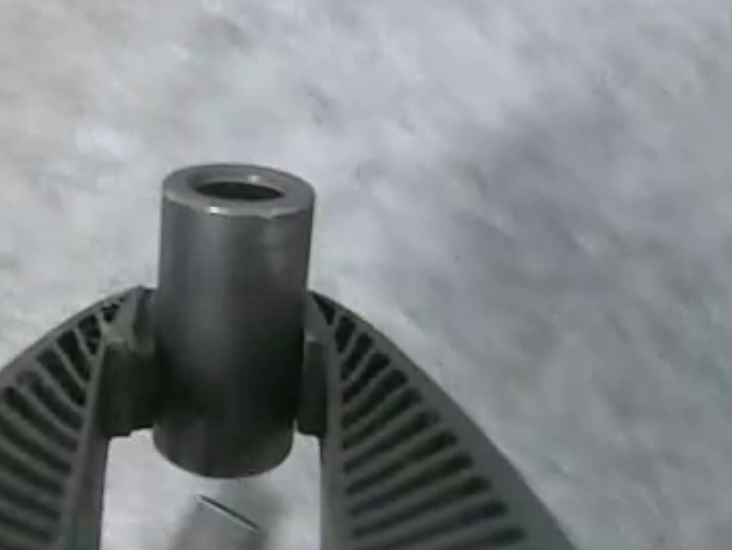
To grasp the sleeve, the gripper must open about 2 centimeters.
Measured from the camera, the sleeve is 12 centimeters away.
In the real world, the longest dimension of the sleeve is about 4 centimeters.
